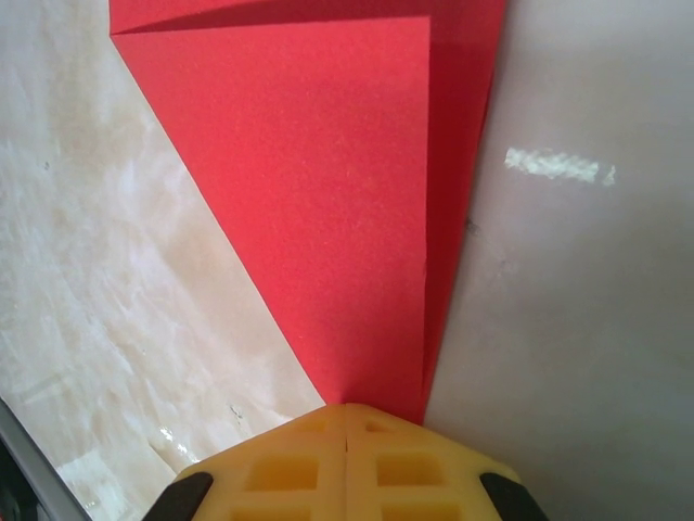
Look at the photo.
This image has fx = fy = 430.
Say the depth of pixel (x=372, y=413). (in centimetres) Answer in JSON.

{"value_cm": 8.4}

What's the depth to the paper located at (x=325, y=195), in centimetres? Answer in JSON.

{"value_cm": 7.2}

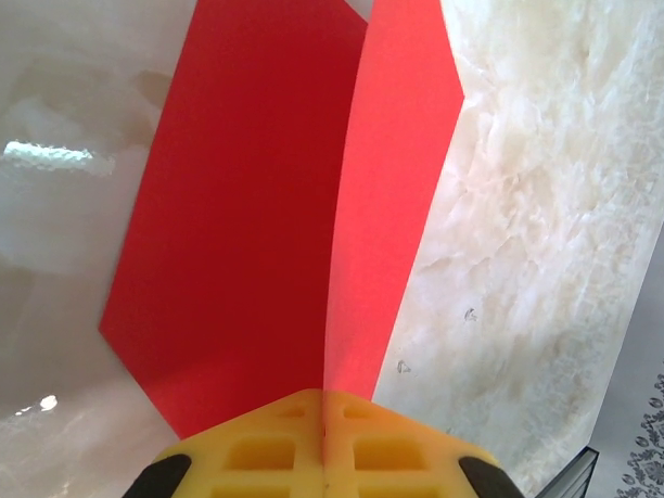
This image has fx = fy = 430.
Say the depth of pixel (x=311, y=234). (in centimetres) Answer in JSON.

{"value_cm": 11.9}

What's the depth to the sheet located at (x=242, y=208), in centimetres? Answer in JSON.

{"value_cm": 10.6}

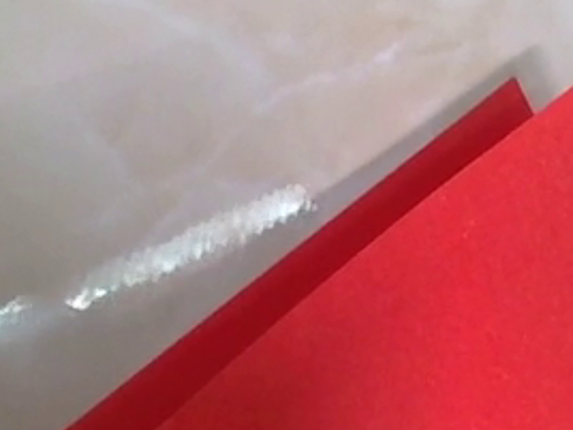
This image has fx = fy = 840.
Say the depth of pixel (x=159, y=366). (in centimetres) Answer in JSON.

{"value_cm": 9.0}

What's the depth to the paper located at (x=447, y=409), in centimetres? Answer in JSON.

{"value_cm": 10.9}

